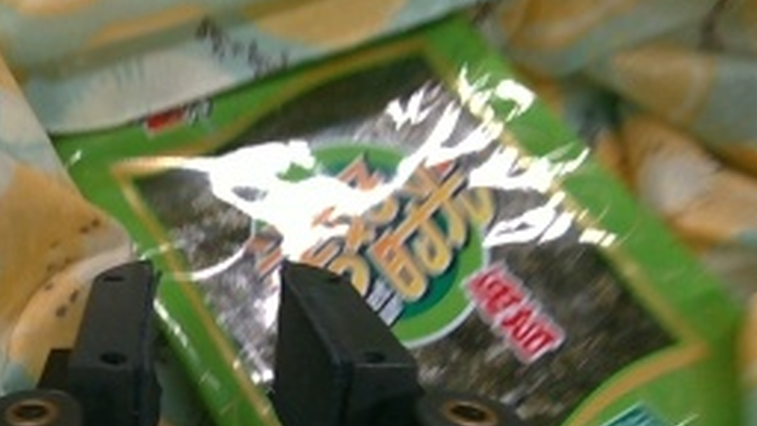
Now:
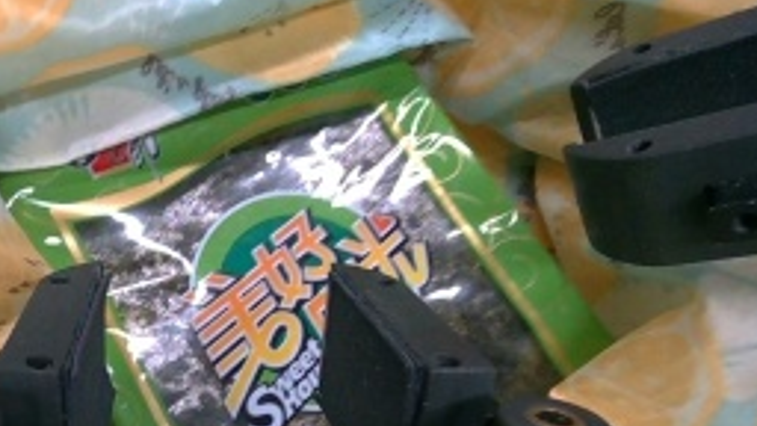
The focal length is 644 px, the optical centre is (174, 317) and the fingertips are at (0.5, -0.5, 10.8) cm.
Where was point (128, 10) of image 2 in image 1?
out of view
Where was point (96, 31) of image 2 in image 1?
out of view
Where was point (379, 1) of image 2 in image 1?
out of view
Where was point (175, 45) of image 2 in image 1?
[231, 7]
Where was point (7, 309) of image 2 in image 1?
[75, 247]
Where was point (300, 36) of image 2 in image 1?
out of view
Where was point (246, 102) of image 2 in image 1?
[300, 65]
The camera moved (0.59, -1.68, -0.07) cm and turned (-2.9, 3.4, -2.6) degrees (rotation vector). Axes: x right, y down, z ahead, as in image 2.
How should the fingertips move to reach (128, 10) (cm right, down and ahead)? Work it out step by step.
In image 1: out of view, so can't triangulate
Depth ≈ 12.3 cm
Right of the camera = (x - centre x) * depth / focal length = (128 - 174) * 12.3 / 644 = -0.9 cm
Down from the camera = (y - centre y) * depth / focal length = (10 - 317) * 12.3 / 644 = -5.9 cm
Offset = (right, down, depth) - fingertips = (-0.9, -5.9, 12.3) - (0.5, -0.5, 10.8) = (-1.4, -5.4, 1.5) cm
Would closing now pinch that exact spot? no
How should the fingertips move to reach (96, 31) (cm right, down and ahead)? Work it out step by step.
In image 1: out of view, so can't triangulate
Depth ≈ 12.3 cm
Right of the camera = (x - centre x) * depth / focal length = (96 - 174) * 12.3 / 644 = -1.5 cm
Down from the camera = (y - centre y) * depth / focal length = (31 - 317) * 12.3 / 644 = -5.5 cm
Offset = (right, down, depth) - fingertips = (-1.5, -5.5, 12.3) - (0.5, -0.5, 10.8) = (-2.0, -5.0, 1.5) cm
Would closing now pinch that exact spot? no
